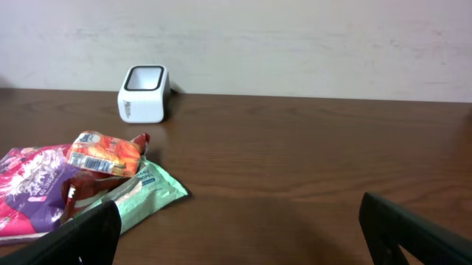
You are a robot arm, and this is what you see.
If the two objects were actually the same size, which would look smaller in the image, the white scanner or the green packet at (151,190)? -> the white scanner
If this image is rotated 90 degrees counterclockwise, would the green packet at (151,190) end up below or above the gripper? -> below
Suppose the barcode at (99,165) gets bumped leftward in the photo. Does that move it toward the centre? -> no
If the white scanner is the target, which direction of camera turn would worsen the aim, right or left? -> right
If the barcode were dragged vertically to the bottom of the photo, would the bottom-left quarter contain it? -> yes
